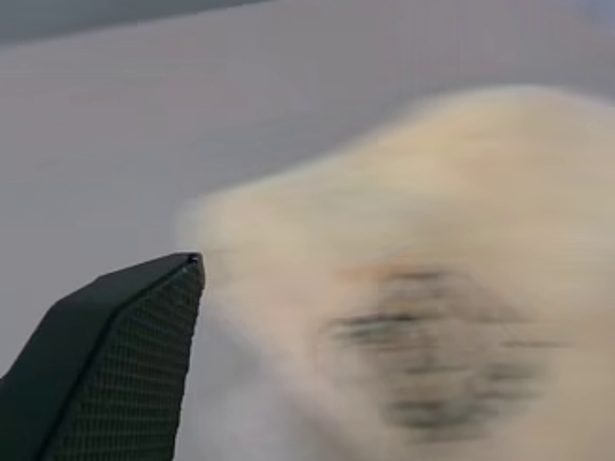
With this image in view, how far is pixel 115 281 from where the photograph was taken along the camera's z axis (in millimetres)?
91

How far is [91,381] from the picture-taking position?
70mm

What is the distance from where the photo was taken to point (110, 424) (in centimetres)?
7.4

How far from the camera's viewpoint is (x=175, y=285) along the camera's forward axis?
96 millimetres

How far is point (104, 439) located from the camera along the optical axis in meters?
0.073

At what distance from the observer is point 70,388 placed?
6.8cm
